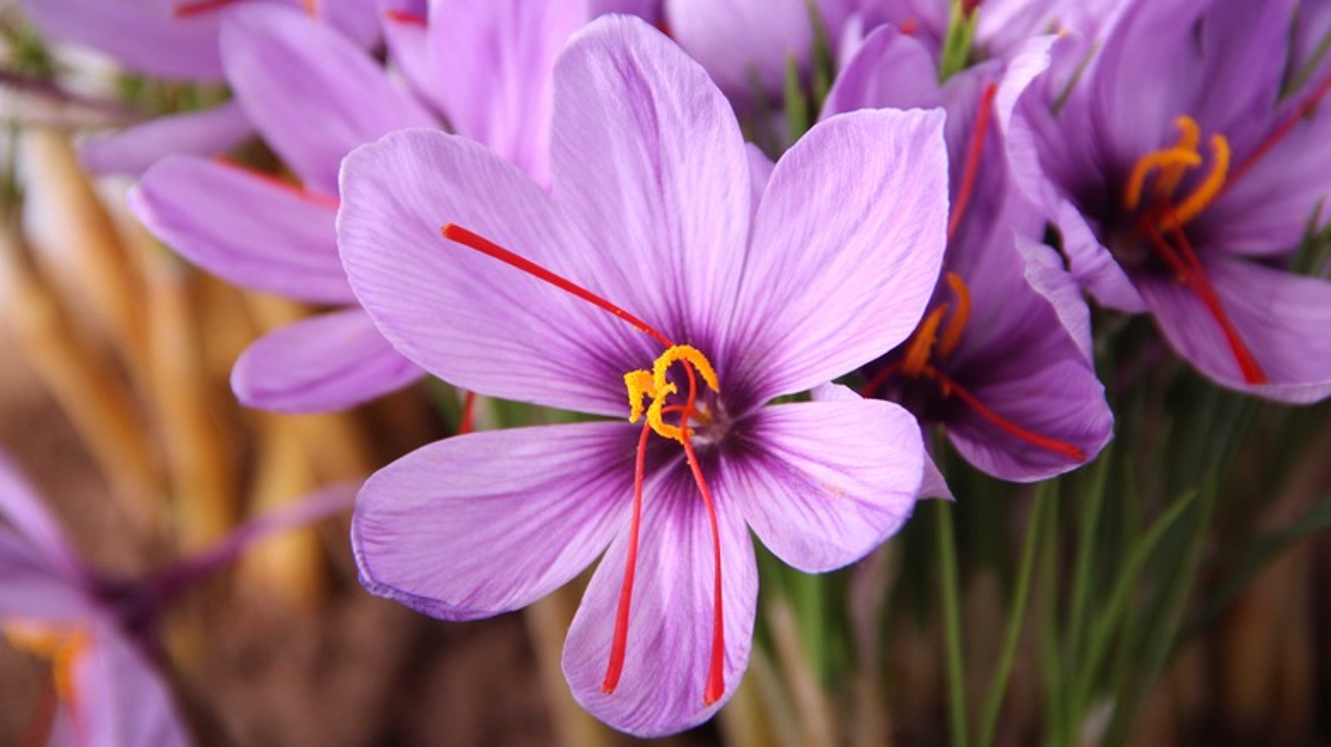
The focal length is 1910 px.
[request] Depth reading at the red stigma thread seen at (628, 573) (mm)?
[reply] 187 mm
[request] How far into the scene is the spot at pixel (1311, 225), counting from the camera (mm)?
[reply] 205 mm
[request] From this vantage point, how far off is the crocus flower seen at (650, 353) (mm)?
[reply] 198 mm
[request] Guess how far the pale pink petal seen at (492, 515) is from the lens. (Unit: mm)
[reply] 188 mm
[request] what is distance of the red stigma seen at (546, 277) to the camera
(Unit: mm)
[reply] 185 mm
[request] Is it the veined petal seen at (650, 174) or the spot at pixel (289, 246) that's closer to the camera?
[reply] The veined petal seen at (650, 174)
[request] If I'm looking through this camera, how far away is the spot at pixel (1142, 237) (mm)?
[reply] 217 mm
